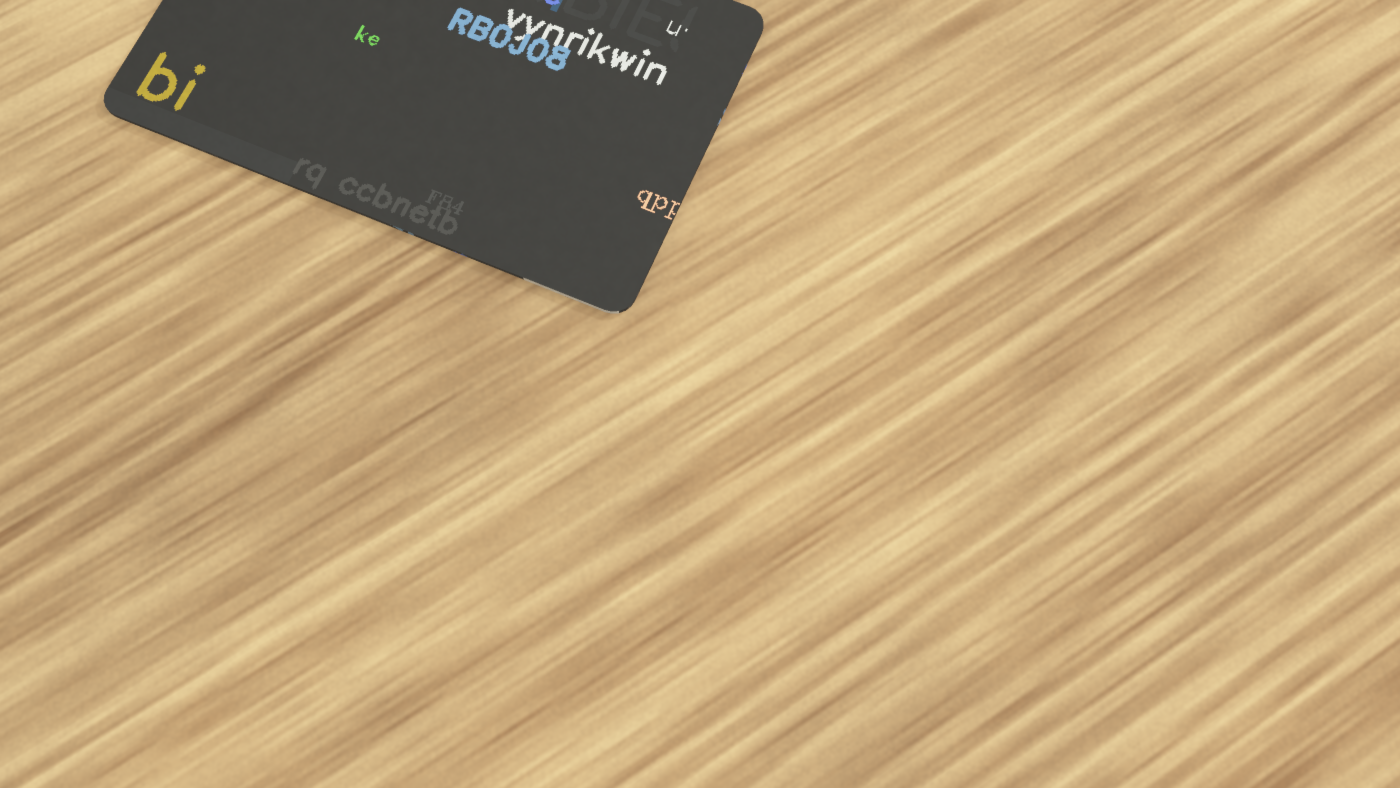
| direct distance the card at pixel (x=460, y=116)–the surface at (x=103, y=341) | 0.060 meters |
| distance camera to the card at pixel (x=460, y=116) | 0.226 meters |
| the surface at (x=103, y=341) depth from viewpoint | 0.215 meters |
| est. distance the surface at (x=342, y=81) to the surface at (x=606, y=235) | 0.047 meters |
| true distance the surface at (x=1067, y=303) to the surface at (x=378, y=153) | 0.102 meters |
